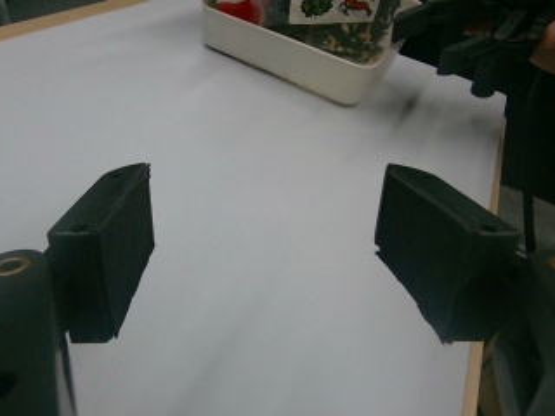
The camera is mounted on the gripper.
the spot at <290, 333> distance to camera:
217 millimeters
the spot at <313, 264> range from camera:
257 millimeters
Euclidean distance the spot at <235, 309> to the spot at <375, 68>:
296 millimeters
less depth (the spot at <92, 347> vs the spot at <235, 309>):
the spot at <92, 347>
